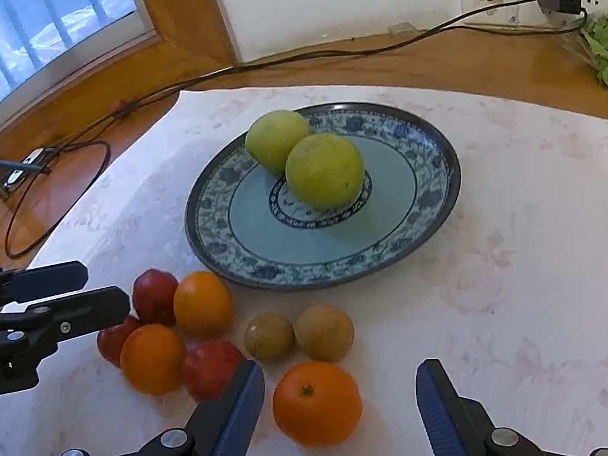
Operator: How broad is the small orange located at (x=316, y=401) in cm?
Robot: About 3.5 cm
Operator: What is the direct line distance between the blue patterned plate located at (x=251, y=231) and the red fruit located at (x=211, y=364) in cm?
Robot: About 9.8 cm
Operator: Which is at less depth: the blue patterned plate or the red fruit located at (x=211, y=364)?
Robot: The red fruit
